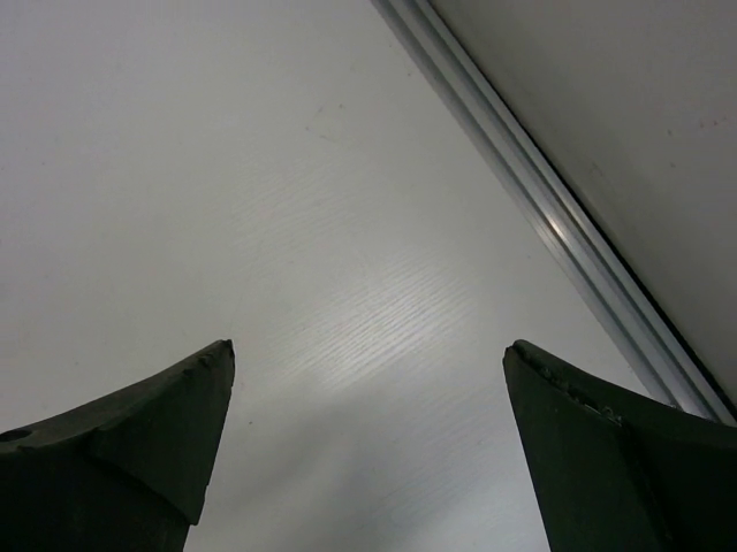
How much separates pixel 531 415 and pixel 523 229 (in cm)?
24.0

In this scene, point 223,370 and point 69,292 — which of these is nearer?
point 223,370

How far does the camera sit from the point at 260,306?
322mm

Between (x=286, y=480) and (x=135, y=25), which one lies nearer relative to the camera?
(x=286, y=480)

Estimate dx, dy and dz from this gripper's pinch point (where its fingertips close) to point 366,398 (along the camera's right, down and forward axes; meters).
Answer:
(-0.003, 0.059, 0.163)

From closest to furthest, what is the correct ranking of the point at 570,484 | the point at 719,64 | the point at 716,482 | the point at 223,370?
1. the point at 716,482
2. the point at 570,484
3. the point at 223,370
4. the point at 719,64

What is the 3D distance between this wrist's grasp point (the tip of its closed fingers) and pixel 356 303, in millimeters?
177

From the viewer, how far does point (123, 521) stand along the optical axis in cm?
8.3

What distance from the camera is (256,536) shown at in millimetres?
291

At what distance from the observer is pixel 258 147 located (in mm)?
347

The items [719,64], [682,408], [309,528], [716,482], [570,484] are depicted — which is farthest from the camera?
[682,408]

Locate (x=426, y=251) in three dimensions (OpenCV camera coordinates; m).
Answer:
(0.039, -0.021, 0.335)

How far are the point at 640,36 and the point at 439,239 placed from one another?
0.575 ft

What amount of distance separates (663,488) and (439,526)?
10.33 inches

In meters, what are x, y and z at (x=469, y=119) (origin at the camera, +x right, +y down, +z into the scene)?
(0.076, -0.128, 0.362)

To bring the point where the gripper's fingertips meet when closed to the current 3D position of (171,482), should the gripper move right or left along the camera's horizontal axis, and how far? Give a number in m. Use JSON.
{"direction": "left", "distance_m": 0.044}

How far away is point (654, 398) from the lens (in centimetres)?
32.1

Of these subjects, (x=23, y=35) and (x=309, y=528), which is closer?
(x=309, y=528)

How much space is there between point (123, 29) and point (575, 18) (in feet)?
1.133

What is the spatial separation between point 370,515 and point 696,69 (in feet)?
1.091

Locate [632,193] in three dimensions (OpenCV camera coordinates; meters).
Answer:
(0.198, -0.065, 0.344)

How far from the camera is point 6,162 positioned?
337 millimetres

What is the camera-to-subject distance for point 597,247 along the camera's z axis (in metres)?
0.343

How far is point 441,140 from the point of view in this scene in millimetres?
354

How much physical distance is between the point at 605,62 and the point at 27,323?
0.436 m

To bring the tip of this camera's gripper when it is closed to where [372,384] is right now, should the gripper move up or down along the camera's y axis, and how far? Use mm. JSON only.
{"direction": "down", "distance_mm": 50}

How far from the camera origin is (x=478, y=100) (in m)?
0.373
